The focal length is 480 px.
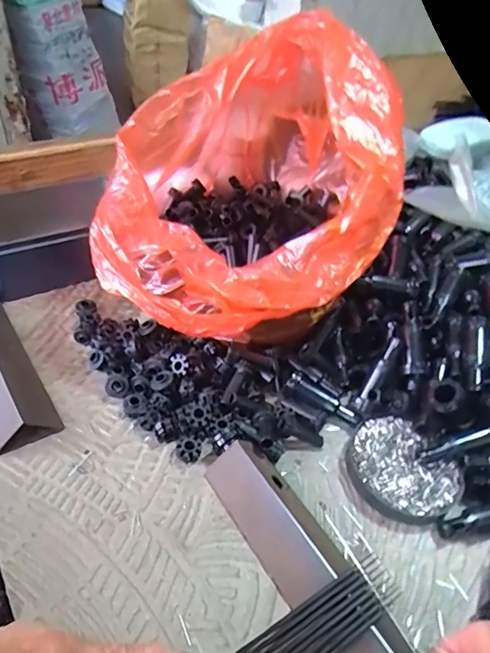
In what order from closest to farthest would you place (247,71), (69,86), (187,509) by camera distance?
1. (187,509)
2. (247,71)
3. (69,86)

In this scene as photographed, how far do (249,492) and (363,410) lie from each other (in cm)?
12.2

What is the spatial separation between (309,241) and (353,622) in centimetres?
25.3

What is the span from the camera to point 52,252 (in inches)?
17.71

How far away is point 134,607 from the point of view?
11.07 inches

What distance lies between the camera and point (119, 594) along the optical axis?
285mm

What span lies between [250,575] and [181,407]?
0.127m

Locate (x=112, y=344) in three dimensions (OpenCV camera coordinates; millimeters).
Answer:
(-109, 15, 393)

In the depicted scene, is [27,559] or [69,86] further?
[69,86]

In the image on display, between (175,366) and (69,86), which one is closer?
(175,366)

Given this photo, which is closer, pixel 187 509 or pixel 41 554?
pixel 41 554

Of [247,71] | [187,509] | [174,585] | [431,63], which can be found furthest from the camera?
[431,63]

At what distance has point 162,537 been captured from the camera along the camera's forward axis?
313mm

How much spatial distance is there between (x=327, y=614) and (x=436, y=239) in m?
0.371

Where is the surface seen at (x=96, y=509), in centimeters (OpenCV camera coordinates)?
(-10.0, 12.3, 32.1)

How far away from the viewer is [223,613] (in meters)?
0.285

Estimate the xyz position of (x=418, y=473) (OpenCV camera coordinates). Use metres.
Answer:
(0.132, 0.112, 0.362)

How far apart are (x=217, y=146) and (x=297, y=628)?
0.430 metres

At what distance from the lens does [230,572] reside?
0.991 ft

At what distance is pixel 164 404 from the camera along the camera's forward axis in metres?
0.368

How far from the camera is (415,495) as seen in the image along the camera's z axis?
0.345 meters

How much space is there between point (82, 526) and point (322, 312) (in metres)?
0.247
